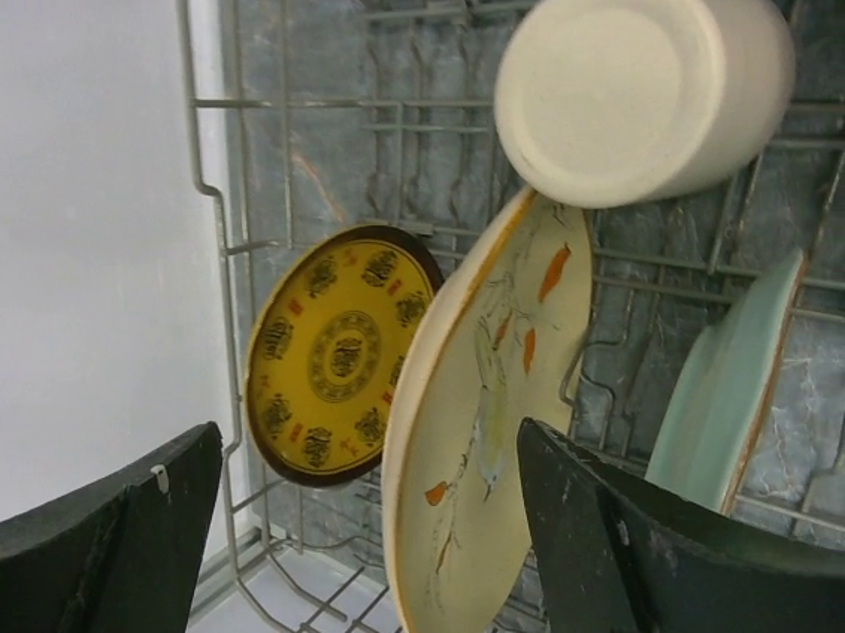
Which side edge of the image, right or left, would the pale teal plate at (x=711, y=429) reach if pushed sideways along the longest route out?
1. left 2. right
-> 1
If this photo were rotated 90 degrees clockwise, would the pale teal plate at (x=711, y=429) end up nearer the top or bottom?
1. top 2. bottom
-> 2
